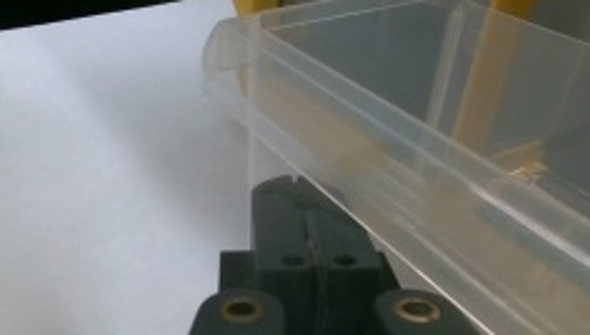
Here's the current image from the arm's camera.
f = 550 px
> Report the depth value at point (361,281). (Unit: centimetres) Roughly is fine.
8 cm
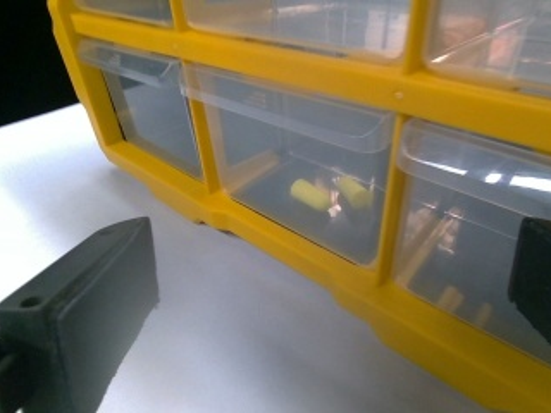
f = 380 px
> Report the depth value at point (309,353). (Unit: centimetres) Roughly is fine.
17 cm
